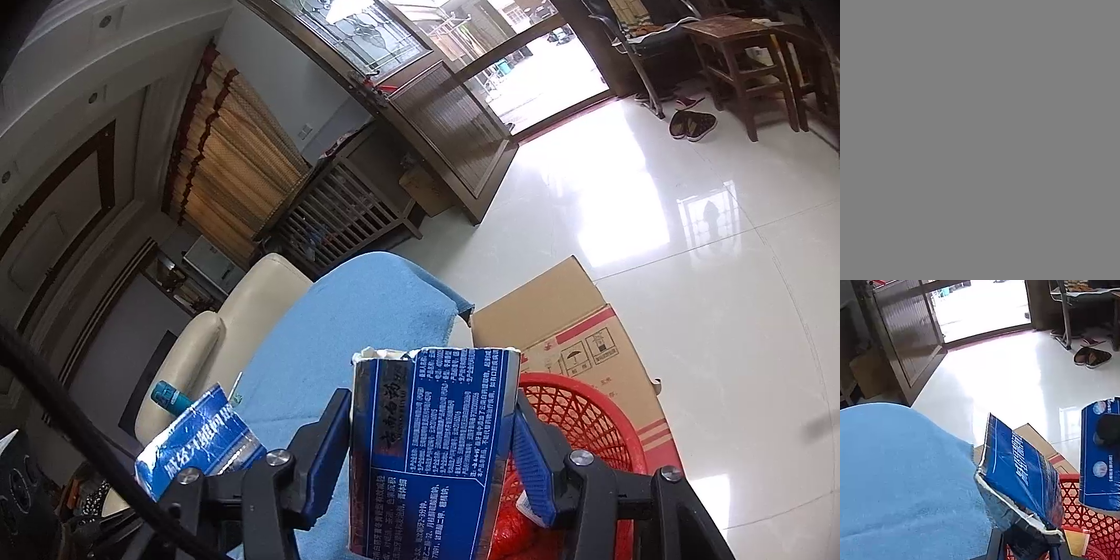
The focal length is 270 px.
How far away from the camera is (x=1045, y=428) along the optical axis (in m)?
1.317

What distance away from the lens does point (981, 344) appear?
2.518 metres

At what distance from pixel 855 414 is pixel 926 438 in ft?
0.948

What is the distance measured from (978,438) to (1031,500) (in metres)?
1.292

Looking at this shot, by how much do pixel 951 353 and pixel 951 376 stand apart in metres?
0.530

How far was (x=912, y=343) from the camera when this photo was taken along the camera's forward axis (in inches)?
77.35

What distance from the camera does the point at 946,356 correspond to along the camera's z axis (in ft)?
8.165

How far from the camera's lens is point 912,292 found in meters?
1.964

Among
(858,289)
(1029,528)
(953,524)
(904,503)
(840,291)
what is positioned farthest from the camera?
(840,291)

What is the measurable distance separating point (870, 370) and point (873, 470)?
1932 mm

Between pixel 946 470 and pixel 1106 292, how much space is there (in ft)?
6.226

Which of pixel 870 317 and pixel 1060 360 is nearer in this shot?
pixel 870 317

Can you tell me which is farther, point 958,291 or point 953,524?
point 958,291

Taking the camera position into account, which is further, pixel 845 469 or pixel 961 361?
pixel 961 361

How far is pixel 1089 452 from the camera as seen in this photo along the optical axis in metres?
0.174

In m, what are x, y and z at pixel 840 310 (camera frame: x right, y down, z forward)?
(-1.280, -1.026, 2.007)

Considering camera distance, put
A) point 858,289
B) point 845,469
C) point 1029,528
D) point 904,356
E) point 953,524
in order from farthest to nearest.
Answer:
point 904,356, point 858,289, point 845,469, point 953,524, point 1029,528

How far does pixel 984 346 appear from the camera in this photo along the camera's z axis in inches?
96.72

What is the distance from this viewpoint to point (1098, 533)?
0.348 m

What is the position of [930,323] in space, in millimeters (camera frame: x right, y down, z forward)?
(-469, -889, 2283)

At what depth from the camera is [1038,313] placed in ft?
7.894

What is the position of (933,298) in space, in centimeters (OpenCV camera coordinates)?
(-47.8, -116.1, 232.3)

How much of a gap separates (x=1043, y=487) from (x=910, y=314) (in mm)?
2104
